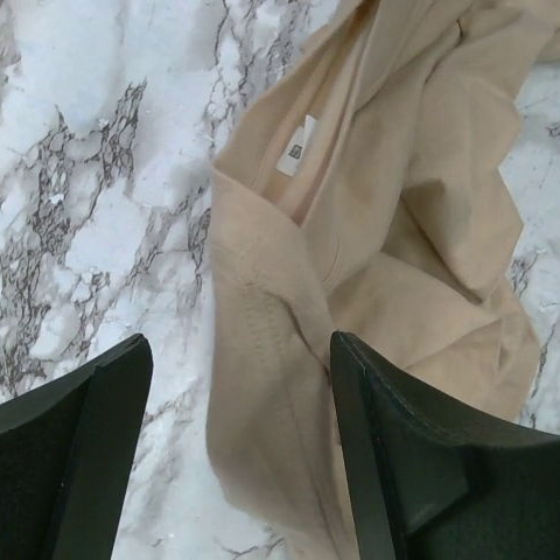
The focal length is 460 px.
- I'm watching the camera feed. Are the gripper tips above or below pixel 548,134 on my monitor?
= Below.
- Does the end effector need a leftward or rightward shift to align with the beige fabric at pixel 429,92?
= right
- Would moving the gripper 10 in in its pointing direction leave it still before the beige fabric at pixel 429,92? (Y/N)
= N.
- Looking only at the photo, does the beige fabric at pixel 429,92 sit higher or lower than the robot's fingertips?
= Higher.
